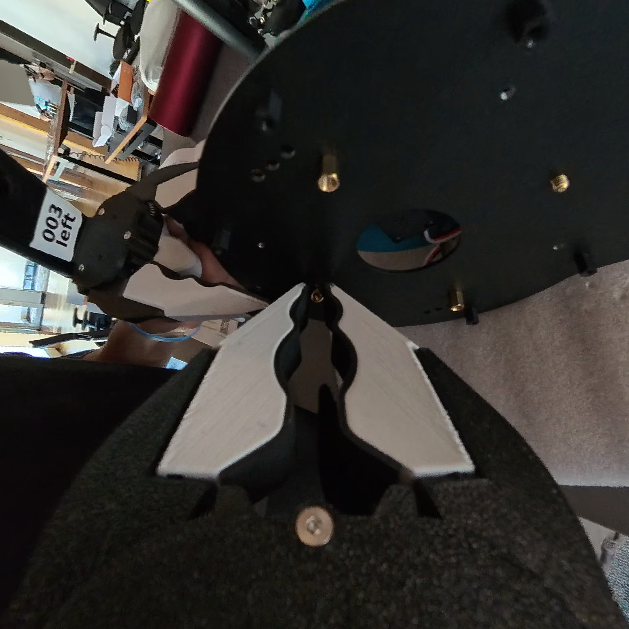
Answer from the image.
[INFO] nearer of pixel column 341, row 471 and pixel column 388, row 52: pixel column 388, row 52
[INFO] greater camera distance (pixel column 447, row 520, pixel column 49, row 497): pixel column 49, row 497
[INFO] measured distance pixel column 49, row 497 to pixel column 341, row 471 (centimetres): 18
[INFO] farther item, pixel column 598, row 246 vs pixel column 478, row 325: pixel column 478, row 325
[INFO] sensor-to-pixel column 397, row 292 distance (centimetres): 16
